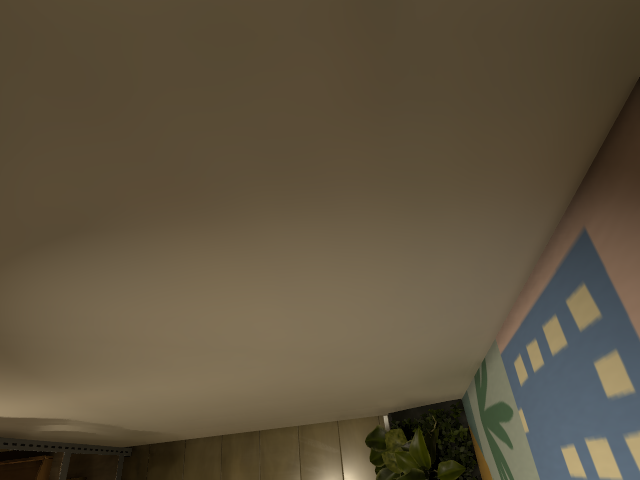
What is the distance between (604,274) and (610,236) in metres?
0.048

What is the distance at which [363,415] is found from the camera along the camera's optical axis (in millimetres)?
1929

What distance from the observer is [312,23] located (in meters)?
0.263

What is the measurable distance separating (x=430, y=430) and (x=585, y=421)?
4.170 ft

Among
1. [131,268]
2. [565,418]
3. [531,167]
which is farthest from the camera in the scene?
[565,418]

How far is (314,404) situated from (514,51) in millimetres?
1464

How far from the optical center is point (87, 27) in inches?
9.92

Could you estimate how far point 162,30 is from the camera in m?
0.258

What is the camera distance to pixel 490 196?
450mm

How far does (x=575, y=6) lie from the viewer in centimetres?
26.8

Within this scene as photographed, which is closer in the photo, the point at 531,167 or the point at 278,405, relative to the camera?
the point at 531,167

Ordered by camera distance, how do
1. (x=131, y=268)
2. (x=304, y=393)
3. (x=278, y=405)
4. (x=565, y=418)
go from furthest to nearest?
(x=278, y=405) → (x=304, y=393) → (x=565, y=418) → (x=131, y=268)

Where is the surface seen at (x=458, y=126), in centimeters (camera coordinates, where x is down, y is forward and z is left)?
(-9.9, 35.3, -12.0)

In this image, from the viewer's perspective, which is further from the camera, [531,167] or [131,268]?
[131,268]

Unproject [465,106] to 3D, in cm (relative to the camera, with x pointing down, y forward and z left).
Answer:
(-11.0, 33.4, -12.0)

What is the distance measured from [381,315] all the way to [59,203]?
21.29 inches

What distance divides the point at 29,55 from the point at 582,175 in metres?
0.499

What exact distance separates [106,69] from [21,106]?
77 mm

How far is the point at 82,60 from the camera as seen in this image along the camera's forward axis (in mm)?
270

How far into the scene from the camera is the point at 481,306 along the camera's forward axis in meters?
0.757

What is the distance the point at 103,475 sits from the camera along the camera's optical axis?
2.028m

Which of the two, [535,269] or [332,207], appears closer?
[332,207]

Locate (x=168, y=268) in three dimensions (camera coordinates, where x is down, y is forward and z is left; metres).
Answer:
(0.037, 0.526, 0.196)
